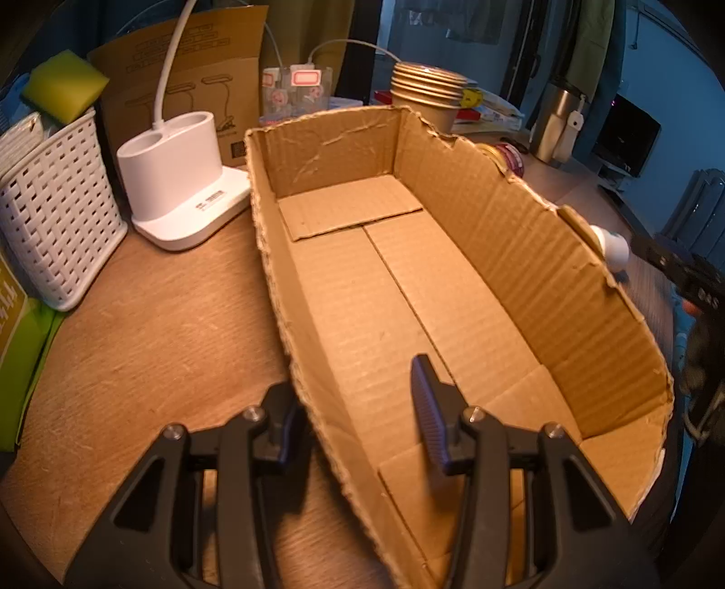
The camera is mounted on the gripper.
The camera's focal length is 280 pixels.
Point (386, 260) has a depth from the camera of 0.17 m.
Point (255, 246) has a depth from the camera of 0.17 m.
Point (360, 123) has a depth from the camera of 0.18 m.
